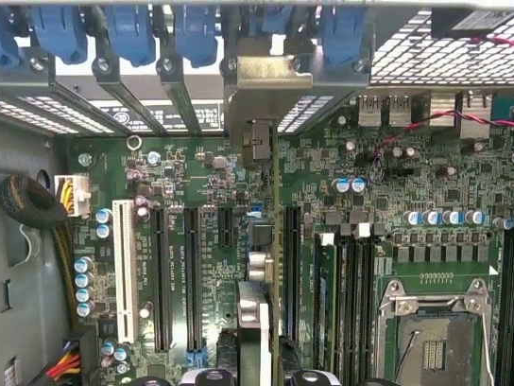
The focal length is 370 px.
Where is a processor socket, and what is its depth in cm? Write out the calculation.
Pixel: (435, 345)
Edges: (377, 340), (484, 338)
Span in the image = sqrt((484 - 377)^2 + (340 - 338)^2) = 107 px
Actual span: about 7.3 cm
Distance from the camera = focal length * actual span / span in the image = 370 * 7.3 / 107 = 25.2 cm
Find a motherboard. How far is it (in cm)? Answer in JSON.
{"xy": [190, 179], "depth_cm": 22.9}
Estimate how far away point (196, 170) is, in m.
0.228
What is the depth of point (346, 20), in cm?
10.3
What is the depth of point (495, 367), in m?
0.246
